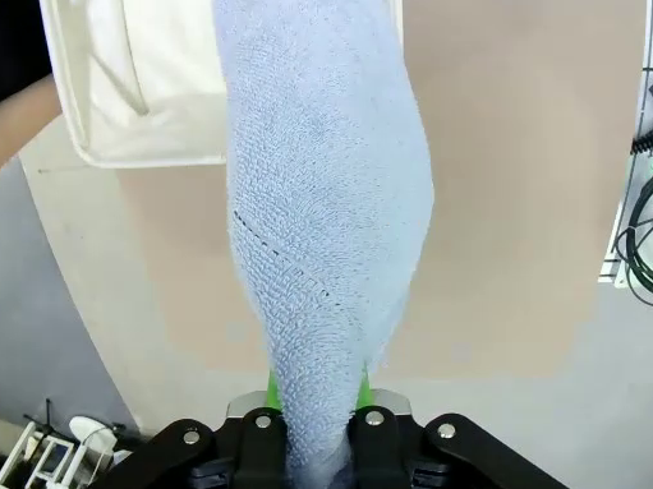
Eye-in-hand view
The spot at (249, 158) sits 5.1 inches from the camera.
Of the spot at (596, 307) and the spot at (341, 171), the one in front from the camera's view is the spot at (341, 171).
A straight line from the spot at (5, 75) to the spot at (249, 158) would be 17.9 inches long.
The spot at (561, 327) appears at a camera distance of 22.4 inches.
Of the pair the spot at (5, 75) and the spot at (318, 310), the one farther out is the spot at (5, 75).
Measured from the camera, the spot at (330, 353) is 4.6 inches away.
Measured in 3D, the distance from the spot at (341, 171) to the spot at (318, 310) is 1.6 inches.
